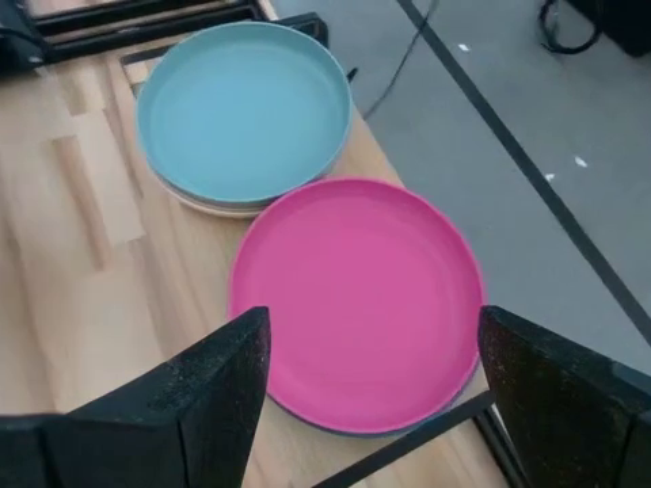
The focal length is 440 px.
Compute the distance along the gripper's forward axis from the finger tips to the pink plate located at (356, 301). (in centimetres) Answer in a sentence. The along-axis distance from the fingertips to the pink plate located at (356, 301) works out to 22.2 cm.
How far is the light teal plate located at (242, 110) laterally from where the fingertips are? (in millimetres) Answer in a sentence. Compared with the fingertips, the light teal plate located at (242, 110) sits off to the side by 102 mm left.
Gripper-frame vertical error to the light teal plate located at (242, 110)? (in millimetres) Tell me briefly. It's 31 mm up in the gripper's frame.
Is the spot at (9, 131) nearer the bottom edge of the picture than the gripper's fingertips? No.
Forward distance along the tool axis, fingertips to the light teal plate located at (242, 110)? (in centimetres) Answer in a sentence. Measured along the approach axis, the fingertips are short of the light teal plate located at (242, 110) by 32.9 cm.
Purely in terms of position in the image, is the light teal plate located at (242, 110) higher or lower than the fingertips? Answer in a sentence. The light teal plate located at (242, 110) is higher in the image.
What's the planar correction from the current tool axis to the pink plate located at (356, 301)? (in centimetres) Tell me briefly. The gripper should go 0.2 cm right and 11.2 cm down.
